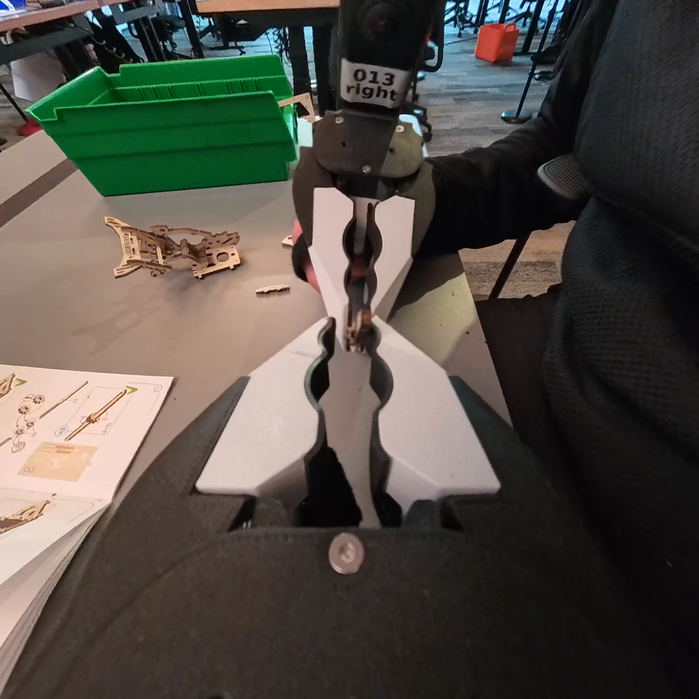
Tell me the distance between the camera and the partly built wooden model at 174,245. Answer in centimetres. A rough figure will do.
Looks like 29 centimetres.
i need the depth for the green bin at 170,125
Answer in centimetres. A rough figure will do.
I'd estimate 35 centimetres.
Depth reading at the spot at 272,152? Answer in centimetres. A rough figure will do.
The spot at 272,152 sits about 39 centimetres away.
